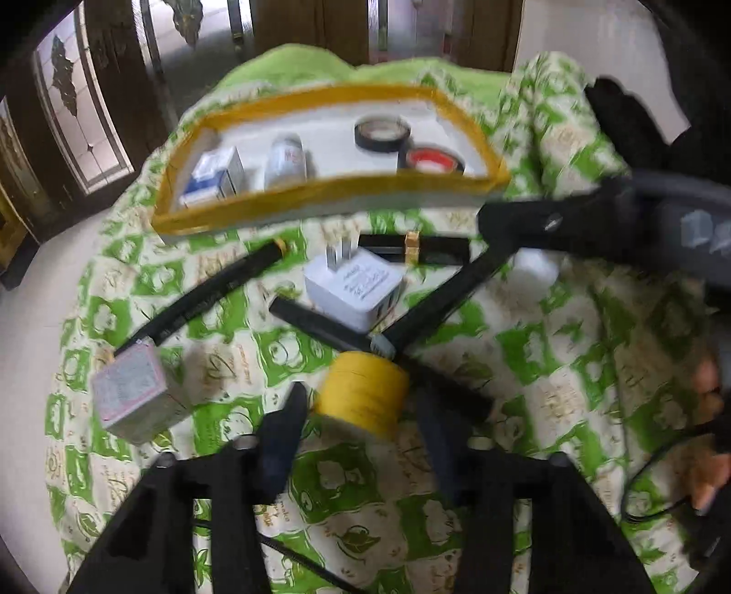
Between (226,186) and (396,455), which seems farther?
(226,186)

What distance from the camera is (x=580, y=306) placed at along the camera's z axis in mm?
163

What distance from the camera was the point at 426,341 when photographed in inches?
6.09

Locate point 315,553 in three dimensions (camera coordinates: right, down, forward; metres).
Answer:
(-0.021, 0.110, 0.093)

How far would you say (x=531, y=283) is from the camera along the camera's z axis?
160mm

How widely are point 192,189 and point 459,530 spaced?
284mm

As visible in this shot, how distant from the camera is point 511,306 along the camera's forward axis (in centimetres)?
16.5

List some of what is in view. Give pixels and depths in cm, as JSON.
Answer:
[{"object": "white charger", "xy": [354, 288], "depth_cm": 15.2}, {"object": "yellow tape roll", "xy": [363, 395], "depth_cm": 11.3}, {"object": "small box", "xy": [133, 395], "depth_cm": 9.5}, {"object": "yellow-rimmed white tray", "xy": [329, 190], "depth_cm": 17.7}]

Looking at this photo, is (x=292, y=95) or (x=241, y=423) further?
(x=292, y=95)

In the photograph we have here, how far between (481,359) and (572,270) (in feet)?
0.397

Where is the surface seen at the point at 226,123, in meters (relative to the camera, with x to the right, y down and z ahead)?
(-0.164, -0.234, 0.254)

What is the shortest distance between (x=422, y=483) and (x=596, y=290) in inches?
6.63

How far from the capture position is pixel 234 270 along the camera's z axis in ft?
0.555

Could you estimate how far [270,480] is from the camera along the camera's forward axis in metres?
0.067

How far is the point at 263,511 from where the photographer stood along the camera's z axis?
106 millimetres

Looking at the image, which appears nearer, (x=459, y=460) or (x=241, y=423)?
(x=459, y=460)

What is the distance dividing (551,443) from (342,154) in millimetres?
295

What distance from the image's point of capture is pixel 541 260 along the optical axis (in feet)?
0.510
